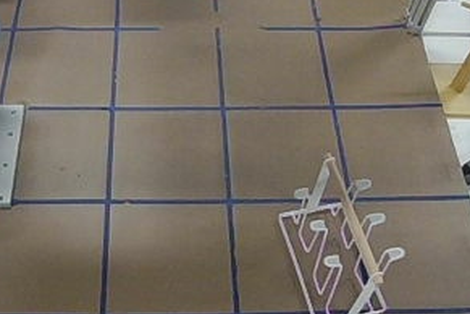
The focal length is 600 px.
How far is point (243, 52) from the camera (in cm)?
138.5
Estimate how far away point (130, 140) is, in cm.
125.7
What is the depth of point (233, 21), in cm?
143.6
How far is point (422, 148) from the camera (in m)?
1.240
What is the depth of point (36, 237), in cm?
114.5
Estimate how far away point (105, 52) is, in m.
1.390
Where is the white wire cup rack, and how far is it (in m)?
(333, 266), 0.947 m
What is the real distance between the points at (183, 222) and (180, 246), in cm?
5.4
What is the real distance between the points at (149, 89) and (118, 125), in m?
0.121
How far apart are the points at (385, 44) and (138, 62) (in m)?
0.579
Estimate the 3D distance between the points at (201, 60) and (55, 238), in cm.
54.8
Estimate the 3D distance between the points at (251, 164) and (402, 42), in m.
0.514
